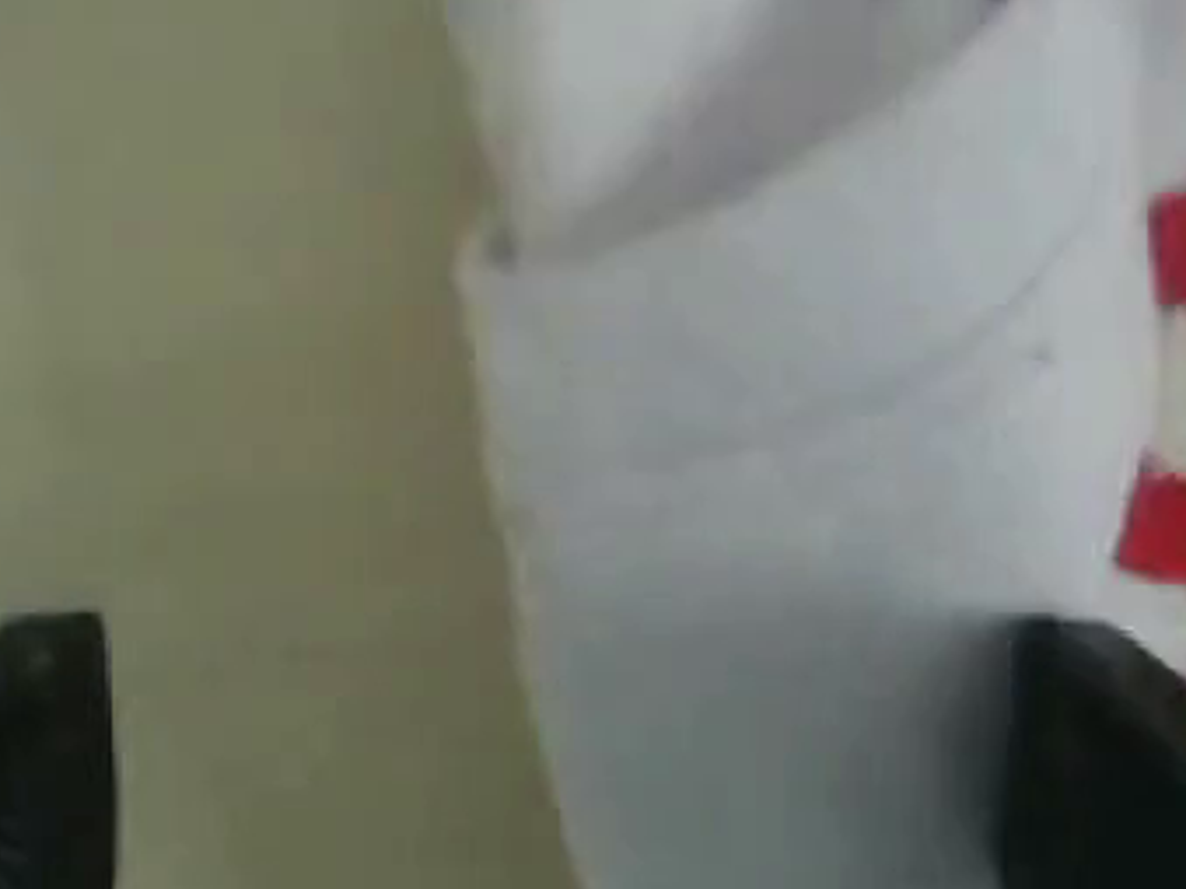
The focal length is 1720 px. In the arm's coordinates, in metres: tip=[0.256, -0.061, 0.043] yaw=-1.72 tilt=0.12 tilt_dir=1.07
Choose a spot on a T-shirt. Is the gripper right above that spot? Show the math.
T-shirt: pixel (809, 432)
Going straight down, the gripper lands at: (580, 722)
Error right in the image ≈ 0.015 m
Error up in the image ≈ 0.021 m
Image right, in the arm's axes = (cos(yaw), sin(yaw)) = (cos(-1.72), sin(-1.72)) = (-0.149, -0.989)
Image up, in the arm's axes = (-sin(yaw), cos(yaw)) = (0.989, -0.149)
Move = error right × image right + error up × image up = 0.015 × (-0.149, -0.989) + 0.021 × (0.989, -0.149) = (0.019, -0.018) m
Goal = tip + move = (0.256, -0.061) + (0.019, -0.018) = (0.275, -0.079) m
Length of the move = √(0.019² + (-0.018)²) = 0.026 m
Lined up (within 0.02 m)? 0.026 ≥ 0.02, so no
